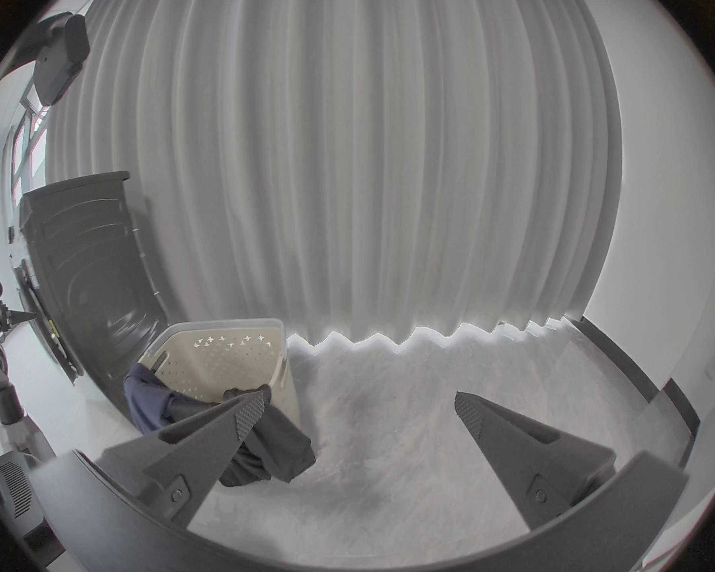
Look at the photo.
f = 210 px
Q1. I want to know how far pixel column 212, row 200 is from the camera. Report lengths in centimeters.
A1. about 65.7 centimeters

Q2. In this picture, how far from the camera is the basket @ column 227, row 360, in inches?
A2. about 21.9 inches

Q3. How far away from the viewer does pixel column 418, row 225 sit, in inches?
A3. about 26.4 inches

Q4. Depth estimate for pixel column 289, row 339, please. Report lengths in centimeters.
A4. about 94.6 centimeters

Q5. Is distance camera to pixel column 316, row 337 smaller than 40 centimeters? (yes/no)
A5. no

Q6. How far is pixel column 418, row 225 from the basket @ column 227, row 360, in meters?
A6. about 0.759 meters

